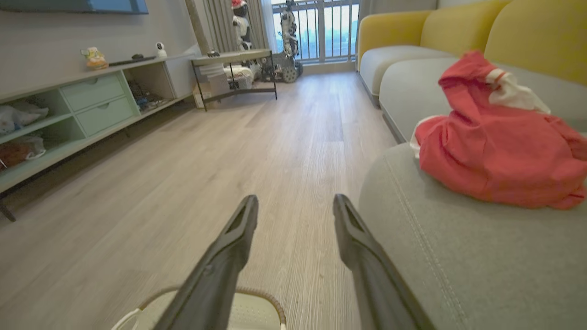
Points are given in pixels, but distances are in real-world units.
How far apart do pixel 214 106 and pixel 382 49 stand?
1.767 meters

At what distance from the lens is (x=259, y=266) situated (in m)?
0.672

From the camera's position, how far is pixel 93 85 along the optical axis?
135.0 centimetres

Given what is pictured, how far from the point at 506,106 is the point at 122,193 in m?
1.398

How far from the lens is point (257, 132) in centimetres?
162.8

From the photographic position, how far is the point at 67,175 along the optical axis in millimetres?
1381

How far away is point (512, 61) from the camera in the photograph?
1.151 meters

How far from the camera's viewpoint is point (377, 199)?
41.2cm

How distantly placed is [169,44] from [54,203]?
2025 mm

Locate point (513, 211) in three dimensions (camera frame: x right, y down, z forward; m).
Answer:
(0.265, 0.054, 0.270)

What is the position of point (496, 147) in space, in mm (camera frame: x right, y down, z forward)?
(242, -22, 269)

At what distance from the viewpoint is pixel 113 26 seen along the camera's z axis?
1861mm

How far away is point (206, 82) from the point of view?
2.181 m

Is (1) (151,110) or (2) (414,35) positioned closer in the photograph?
(1) (151,110)

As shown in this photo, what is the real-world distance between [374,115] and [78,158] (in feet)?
7.064

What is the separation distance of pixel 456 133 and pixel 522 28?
136.3 cm

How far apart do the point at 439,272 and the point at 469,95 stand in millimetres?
229

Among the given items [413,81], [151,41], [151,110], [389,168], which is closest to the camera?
[389,168]

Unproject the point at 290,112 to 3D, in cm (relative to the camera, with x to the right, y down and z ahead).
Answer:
(-1.6, -45.2, 194.7)

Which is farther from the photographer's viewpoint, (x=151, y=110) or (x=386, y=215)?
(x=151, y=110)

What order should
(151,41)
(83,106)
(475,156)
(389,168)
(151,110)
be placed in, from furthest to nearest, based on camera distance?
(151,41) → (151,110) → (83,106) → (389,168) → (475,156)

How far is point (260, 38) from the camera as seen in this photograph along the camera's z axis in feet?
10.851
